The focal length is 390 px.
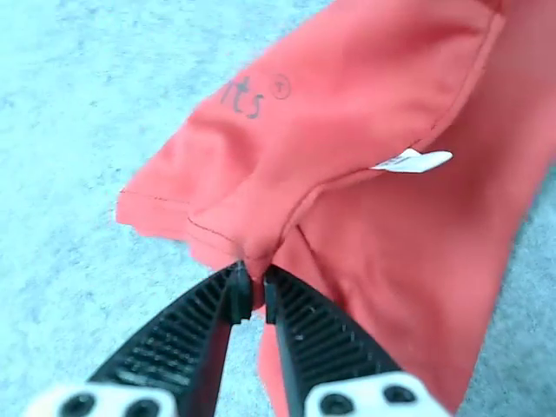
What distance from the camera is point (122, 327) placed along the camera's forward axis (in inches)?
8.81

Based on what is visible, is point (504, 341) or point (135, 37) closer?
point (504, 341)

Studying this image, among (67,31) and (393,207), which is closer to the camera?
(393,207)

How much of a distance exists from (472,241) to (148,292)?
17.0cm

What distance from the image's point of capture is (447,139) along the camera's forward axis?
0.188 m

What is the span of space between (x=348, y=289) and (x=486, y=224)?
0.072m

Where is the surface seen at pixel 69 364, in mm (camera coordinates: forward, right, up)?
(227, -114, -91)

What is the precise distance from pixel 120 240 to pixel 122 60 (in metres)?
0.104

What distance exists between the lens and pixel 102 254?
22.7cm

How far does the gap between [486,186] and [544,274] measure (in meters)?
0.058

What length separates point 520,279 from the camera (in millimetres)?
201

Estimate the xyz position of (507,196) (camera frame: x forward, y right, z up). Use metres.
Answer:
(0.188, 0.113, 0.004)

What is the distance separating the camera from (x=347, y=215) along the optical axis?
0.627 feet

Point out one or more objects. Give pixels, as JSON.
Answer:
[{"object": "small white label", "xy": [416, 160]}]

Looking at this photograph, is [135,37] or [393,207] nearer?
[393,207]

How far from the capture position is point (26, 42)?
23.8 centimetres

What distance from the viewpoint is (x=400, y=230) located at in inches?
7.43

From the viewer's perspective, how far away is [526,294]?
0.201 metres
